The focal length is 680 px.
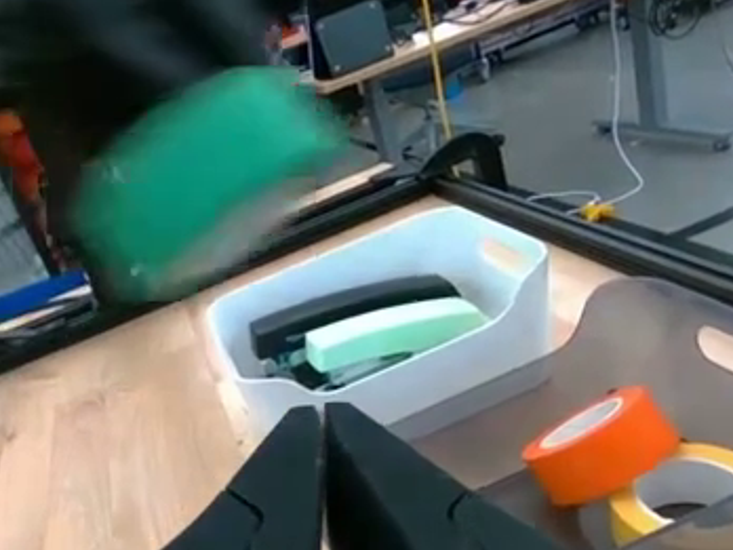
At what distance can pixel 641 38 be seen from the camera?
317.9cm

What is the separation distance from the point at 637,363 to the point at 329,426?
0.994ft

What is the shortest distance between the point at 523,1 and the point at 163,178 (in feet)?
9.04

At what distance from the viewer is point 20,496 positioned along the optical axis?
45.8 centimetres

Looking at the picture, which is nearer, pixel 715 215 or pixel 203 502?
pixel 203 502

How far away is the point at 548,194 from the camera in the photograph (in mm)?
3035

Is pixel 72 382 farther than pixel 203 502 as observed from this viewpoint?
Yes

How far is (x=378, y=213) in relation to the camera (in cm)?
78.1

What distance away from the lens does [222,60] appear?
183 millimetres

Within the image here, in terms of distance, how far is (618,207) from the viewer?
2786 millimetres

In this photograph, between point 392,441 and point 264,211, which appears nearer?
point 392,441

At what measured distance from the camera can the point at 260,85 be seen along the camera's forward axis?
0.16 m

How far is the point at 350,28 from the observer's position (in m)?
2.39

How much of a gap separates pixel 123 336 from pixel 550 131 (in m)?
3.44

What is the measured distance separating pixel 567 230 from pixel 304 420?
0.53 meters

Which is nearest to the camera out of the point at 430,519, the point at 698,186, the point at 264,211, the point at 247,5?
the point at 430,519

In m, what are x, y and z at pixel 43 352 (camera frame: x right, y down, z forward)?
(-0.346, 0.083, 0.683)

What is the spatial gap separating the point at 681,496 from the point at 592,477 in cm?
4.2

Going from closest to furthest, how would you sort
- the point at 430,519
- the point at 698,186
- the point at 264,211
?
the point at 430,519, the point at 264,211, the point at 698,186

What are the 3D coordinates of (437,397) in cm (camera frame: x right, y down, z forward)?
(3.9, 7.1, 40.4)

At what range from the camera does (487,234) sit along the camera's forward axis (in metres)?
0.49

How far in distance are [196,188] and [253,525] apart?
0.10m

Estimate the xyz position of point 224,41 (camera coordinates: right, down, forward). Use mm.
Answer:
(-39, -63, 183)
